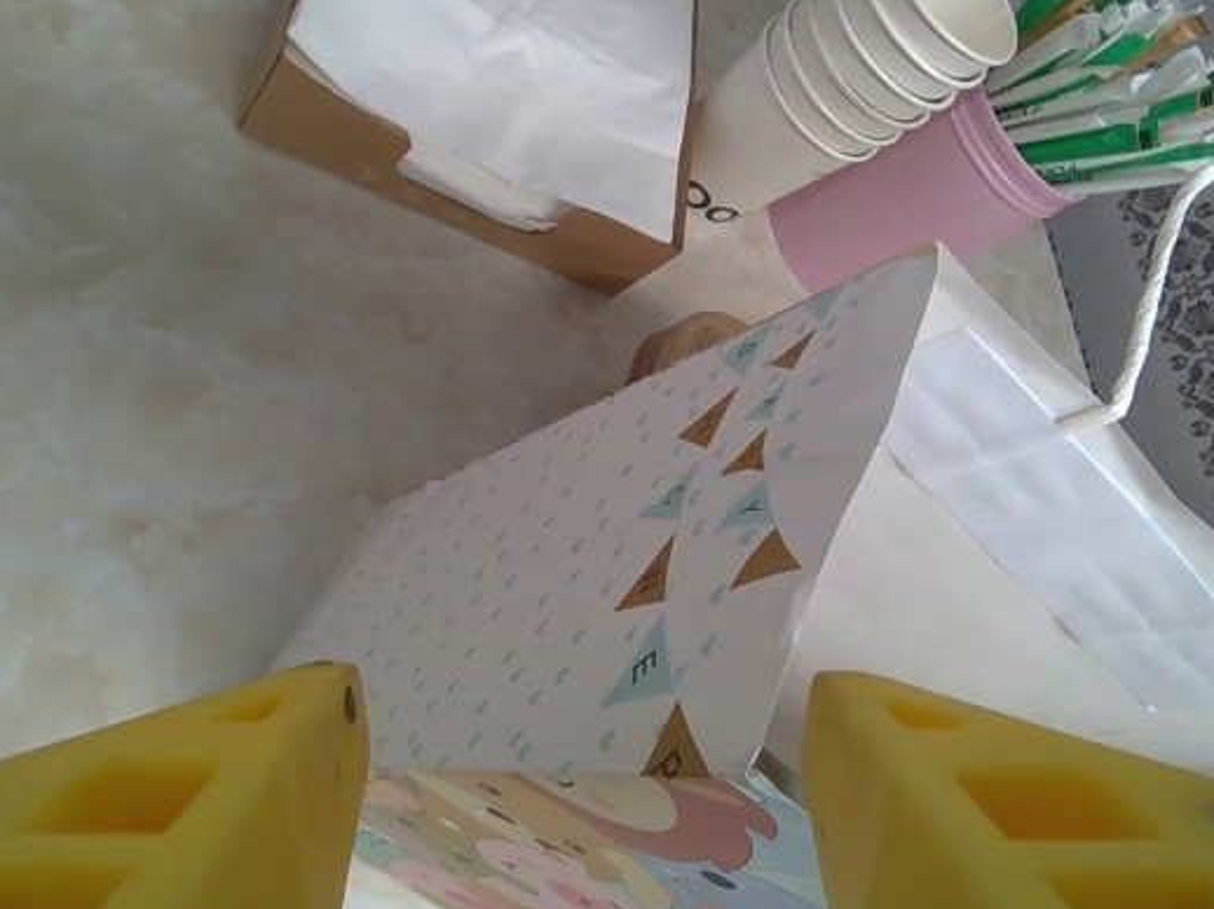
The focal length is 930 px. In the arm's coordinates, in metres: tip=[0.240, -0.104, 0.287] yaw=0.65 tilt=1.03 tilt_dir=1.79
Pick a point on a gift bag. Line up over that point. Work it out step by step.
Gift bag: pixel (919, 497)
Spot straight below the gripper: (98, 770)
Error right in the image ≈ 0.148 m
Error up in the image ≈ 0.066 m
Image right, in the arm's axes = (cos(yaw), sin(yaw)) = (cos(0.65), sin(0.65)) = (0.796, 0.605)
Image up, in the arm's axes = (-sin(yaw), cos(yaw)) = (-0.605, 0.796)
Move = error right * image right + error up * image up = 0.148 * (0.796, 0.605) + 0.066 * (-0.605, 0.796) = (0.078, 0.142) m
Goal = tip + move = (0.240, -0.104) + (0.078, 0.142) = (0.318, 0.038) m
Length of the move = sqrt(0.078^2 + 0.142^2) = 0.162 m
Lined up before the move (within 0.02 m)? 0.162 >= 0.02, so no
